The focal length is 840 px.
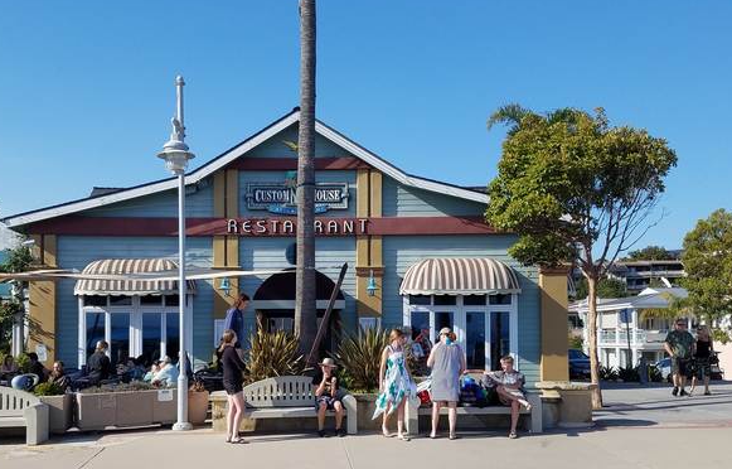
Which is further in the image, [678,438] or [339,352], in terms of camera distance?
[339,352]

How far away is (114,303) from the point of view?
61.2ft

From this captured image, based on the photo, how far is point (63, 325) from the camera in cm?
1871

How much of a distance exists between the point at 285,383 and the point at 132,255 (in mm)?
8625

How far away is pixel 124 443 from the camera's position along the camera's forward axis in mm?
10857

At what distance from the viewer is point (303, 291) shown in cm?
1318

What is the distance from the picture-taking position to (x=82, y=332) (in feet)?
60.5

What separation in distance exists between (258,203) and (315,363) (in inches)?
284

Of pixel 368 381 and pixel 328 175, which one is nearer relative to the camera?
pixel 368 381

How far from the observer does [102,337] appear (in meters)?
18.6

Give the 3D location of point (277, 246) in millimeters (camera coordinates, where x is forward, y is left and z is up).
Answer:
(19354, 2041, -277)

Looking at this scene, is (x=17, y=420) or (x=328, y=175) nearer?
(x=17, y=420)

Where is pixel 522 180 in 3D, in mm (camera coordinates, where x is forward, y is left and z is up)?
(16464, -3014, 1033)

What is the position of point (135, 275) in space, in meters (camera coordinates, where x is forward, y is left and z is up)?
(16.07, 4.47, -0.79)

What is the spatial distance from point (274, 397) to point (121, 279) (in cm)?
548

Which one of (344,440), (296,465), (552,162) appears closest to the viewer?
(296,465)

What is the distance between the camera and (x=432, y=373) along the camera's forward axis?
441 inches

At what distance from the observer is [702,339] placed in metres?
18.3

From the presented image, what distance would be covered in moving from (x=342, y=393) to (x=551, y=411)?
3.02m

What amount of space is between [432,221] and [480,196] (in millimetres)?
1257

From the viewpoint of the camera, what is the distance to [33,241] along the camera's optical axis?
19.0 metres

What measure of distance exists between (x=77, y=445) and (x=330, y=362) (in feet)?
11.7

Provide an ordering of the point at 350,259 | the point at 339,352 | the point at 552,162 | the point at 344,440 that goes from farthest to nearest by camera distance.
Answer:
the point at 350,259, the point at 552,162, the point at 339,352, the point at 344,440
